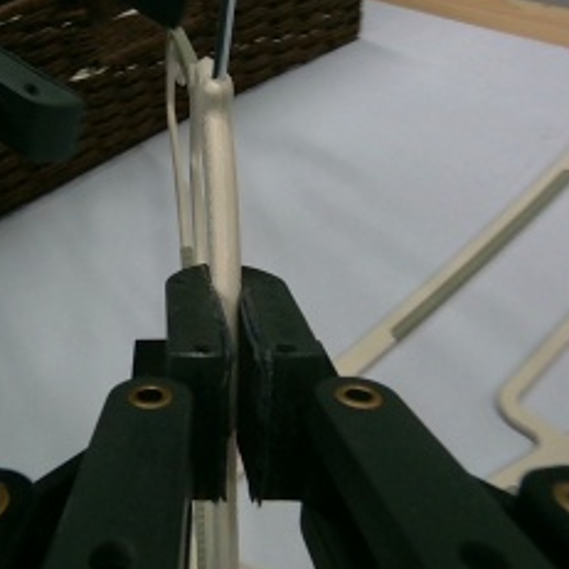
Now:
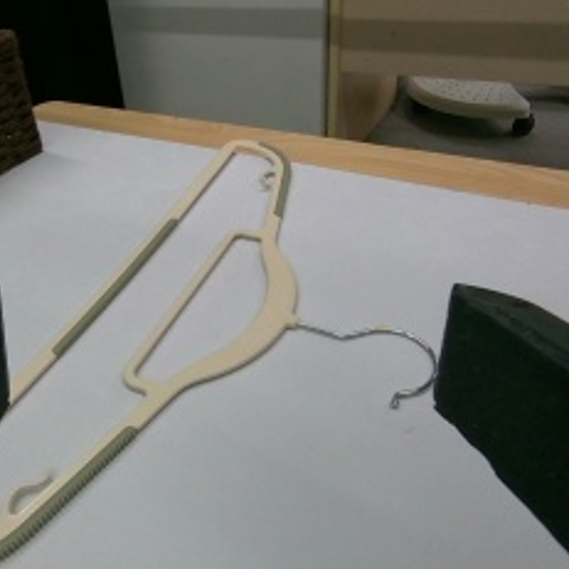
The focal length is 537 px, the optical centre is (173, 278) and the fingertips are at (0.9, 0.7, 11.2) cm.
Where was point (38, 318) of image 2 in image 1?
[364, 277]
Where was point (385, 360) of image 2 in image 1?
out of view
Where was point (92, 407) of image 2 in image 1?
[449, 432]
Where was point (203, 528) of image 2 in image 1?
out of view
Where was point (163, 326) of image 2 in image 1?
[560, 338]
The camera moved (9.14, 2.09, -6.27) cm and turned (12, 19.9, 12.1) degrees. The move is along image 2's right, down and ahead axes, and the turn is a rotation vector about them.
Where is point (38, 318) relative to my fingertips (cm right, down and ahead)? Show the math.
Same point in image 1: (364, 277)
Lens distortion: small
Without the rotation = (364, 277) rotated by (-12, -19.9, -12.1) degrees = (180, 369)
Shift in x = 180 - 38 = 142 px
Pixels from centre = 180 - 173 = 7 px
Depth = (focal length × move right - pixels from centre × move ahead) / shift = (537 × 9.14 - 7 × (-6.27)) / 142 = (4908.18 - (-43.89)) / 142 = 4952.07 / 142 = 34.9 cm
Right of the camera = (x - centre x) × depth / focal length = (38 - 173) × 34.9 / 537 = -8.8 cm
Down from the camera = (y - centre y) × depth / focal length = (318 - 278) × 34.9 / 537 = 2.6 cm
From the fingertips = (right, down, depth) - fingertips = (-8.8, 2.6, 34.9) - (0.9, 0.7, 11.2) = (-9.7, 1.9, 23.7) cm
If I closed now, would that point be between the fingertips? no
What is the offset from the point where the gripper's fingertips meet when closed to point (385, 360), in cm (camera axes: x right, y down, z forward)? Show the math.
Same point in image 1: out of view, so can't triangulate
Estimated depth ≈ 27.8 cm
Right of the camera = (x - centre x) × depth / focal length = (385 - 173) × 27.8 / 537 = 11.0 cm
Down from the camera = (y - centre y) × depth / focal length = (360 - 278) × 27.8 / 537 = 4.2 cm
From the fingertips = (right, down, depth) - fingertips = (11.0, 4.2, 27.8) - (0.9, 0.7, 11.2) = (10.1, 3.5, 16.6) cm
If I closed now, would that point be between the fingertips? no
